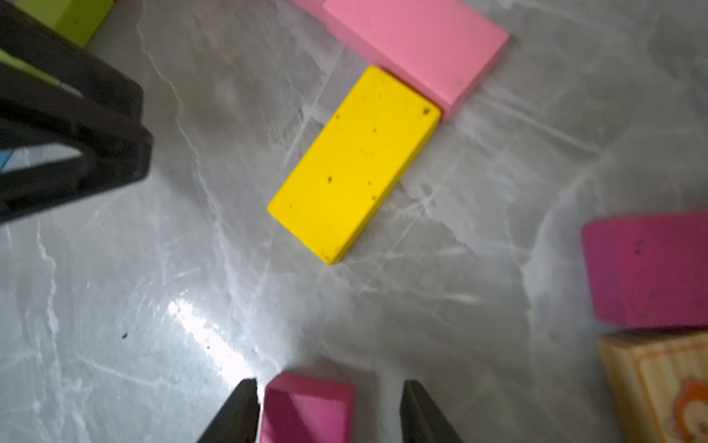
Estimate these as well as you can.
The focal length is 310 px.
Q: How far into the scene is the magenta block at x=306, y=429, counting from the camera? (in millimetres) Say it as you would aloud.
A: Ninety-eight millimetres
Q: What's the distance from my viewpoint to the spot at x=631, y=27? (in millimetres) Say it as you would aloud.
A: One hundred seventeen millimetres
Q: Is the spot at x=630, y=297 further away from the camera than the spot at x=89, y=368?
A: No
